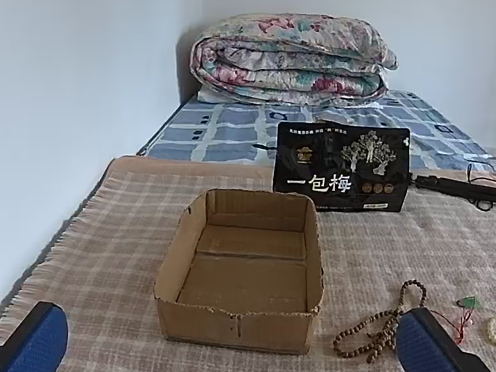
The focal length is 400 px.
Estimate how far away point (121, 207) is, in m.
0.679
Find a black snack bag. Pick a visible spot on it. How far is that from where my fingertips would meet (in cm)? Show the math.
Where the fingertips would meet: pixel (227, 298), depth ≈ 13.1 cm
Black snack bag: pixel (341, 170), depth ≈ 65.2 cm
Ahead = object depth - fingertip depth = 65.2 - 13.1 = 52.1 cm
Right of the fingertips ≈ 19.1 cm
Down from the fingertips ≈ -7.6 cm
Distance = sqrt(ahead^2 + right^2 + down^2) = sqrt(52.1^2 + 19.1^2 + (-7.6)^2) = 56.0 cm
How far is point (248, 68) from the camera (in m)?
1.354
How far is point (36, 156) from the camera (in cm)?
54.0
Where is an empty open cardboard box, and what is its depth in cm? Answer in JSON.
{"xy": [239, 285], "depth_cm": 49.2}
